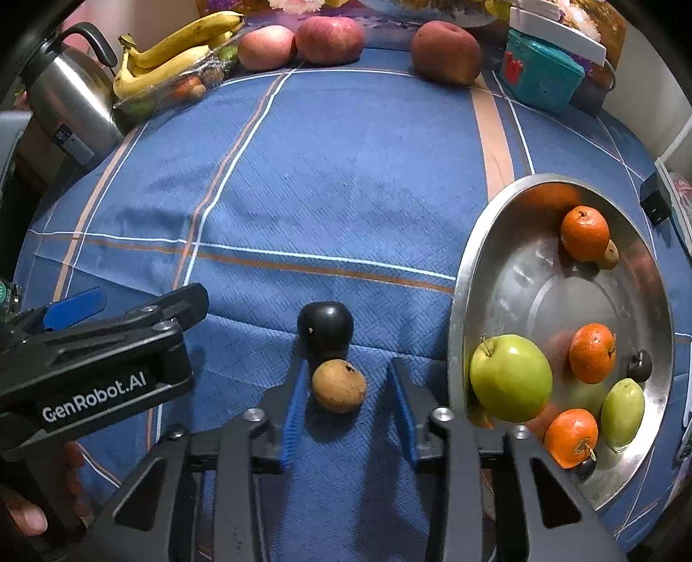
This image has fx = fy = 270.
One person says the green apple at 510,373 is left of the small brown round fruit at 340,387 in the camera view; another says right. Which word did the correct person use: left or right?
Right
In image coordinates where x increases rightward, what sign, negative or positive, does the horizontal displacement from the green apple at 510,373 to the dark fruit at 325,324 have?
Negative
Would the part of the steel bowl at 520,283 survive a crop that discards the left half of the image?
Yes
